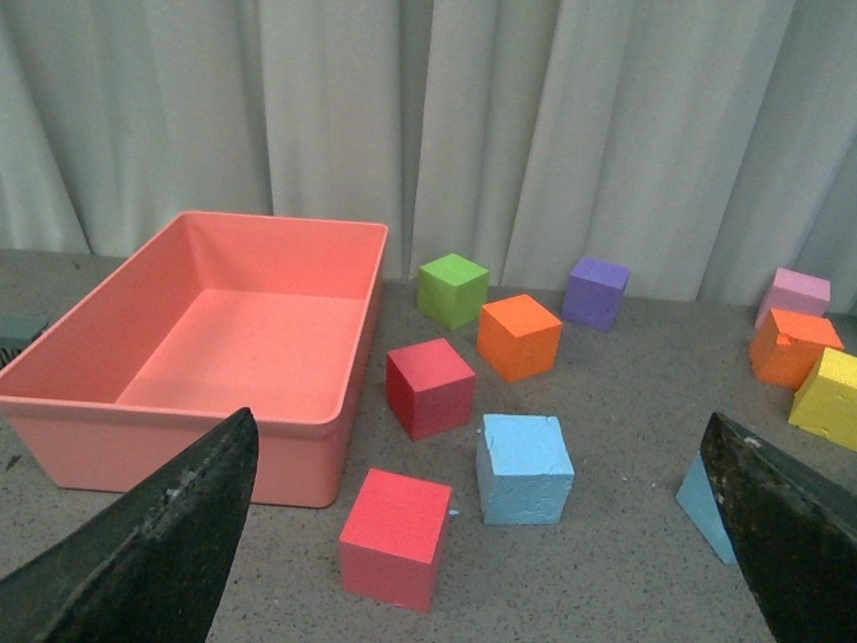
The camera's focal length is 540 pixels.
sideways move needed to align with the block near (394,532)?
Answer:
Maybe 3.1 centimetres left.
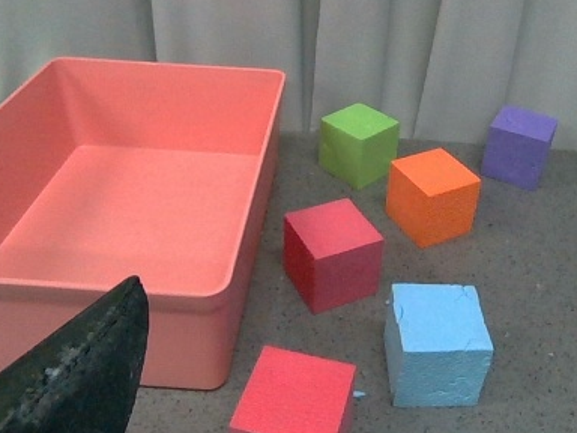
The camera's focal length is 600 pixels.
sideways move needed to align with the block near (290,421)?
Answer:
Maybe 3.7 centimetres left.
